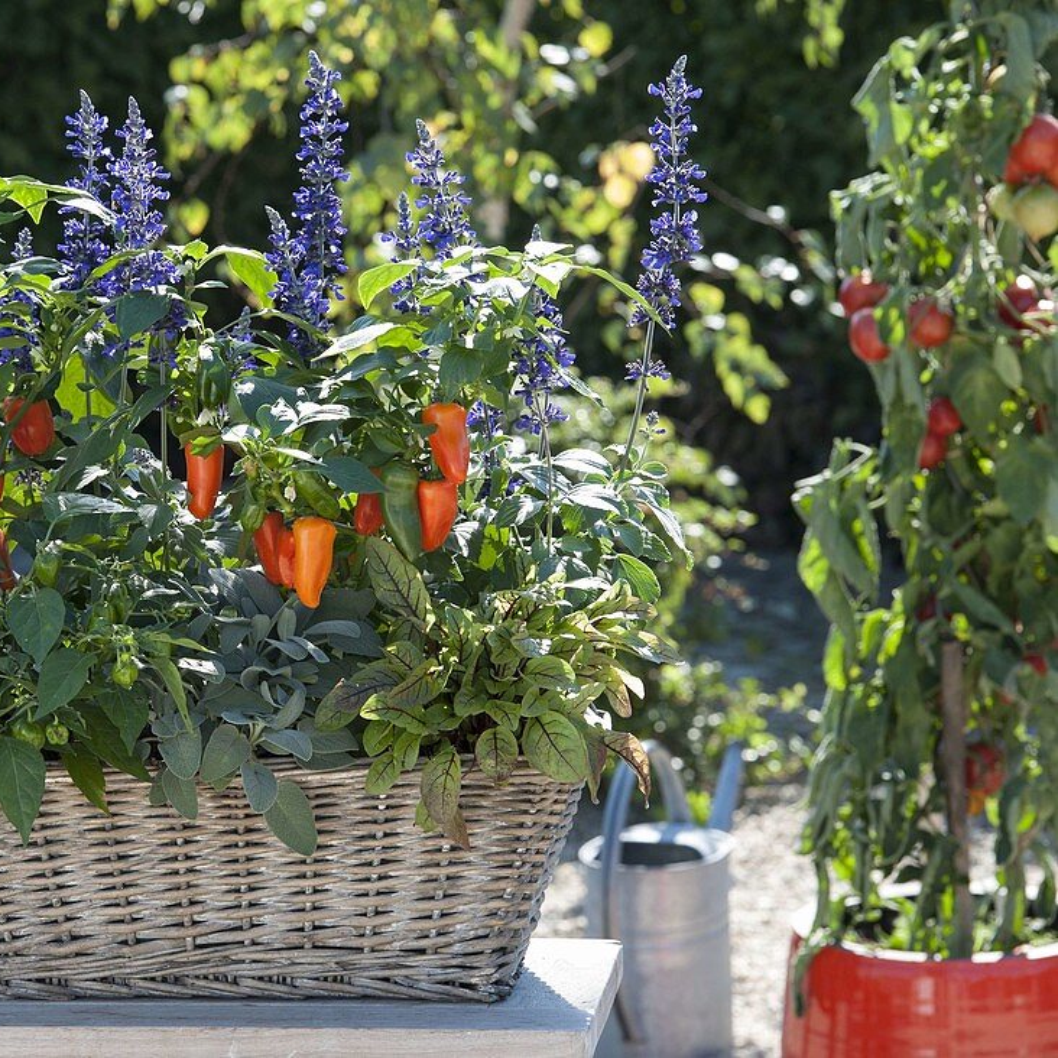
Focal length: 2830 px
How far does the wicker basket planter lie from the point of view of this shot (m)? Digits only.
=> 2.28
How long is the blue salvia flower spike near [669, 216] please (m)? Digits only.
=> 0.28
